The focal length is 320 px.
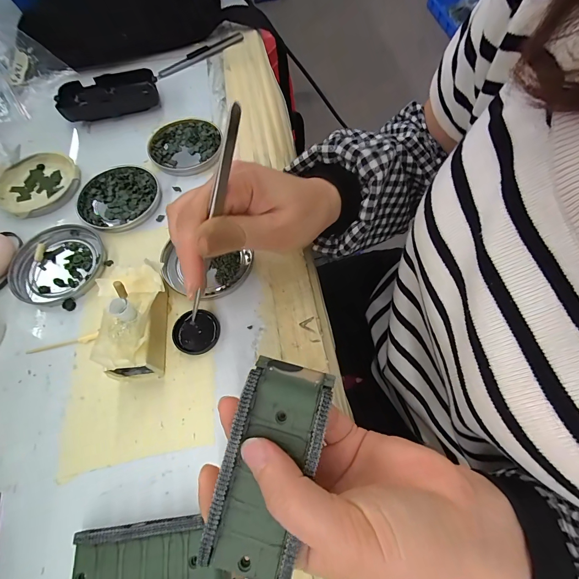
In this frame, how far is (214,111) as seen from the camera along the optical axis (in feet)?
1.24

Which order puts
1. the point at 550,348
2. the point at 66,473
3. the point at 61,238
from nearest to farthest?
the point at 550,348
the point at 66,473
the point at 61,238

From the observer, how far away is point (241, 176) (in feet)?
0.62

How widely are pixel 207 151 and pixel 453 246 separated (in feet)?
0.88

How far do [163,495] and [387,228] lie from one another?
274 millimetres

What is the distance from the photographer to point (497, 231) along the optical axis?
0.17 metres

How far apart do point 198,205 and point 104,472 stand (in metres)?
0.19

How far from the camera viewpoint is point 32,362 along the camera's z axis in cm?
24.9

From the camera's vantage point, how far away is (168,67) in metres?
0.42

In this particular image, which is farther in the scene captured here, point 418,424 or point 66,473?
point 418,424

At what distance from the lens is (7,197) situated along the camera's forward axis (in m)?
0.33

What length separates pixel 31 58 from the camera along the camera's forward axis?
40.2cm

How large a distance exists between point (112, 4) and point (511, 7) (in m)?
0.49

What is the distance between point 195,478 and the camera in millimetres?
211

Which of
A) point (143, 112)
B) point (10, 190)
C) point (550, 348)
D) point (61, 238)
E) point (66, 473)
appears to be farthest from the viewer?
point (143, 112)

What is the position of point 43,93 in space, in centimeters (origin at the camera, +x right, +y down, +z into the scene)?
(-31.2, -24.8, 40.1)

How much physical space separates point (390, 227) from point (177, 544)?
287 millimetres

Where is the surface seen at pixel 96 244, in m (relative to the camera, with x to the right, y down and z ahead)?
(-0.180, -0.042, 0.296)

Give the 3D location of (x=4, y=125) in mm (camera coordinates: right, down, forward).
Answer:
(-329, -190, 366)

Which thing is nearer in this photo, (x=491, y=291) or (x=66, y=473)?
(x=491, y=291)

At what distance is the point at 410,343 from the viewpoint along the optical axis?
0.28 metres

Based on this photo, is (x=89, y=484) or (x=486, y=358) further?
(x=89, y=484)

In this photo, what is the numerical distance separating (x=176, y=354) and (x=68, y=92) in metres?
0.35
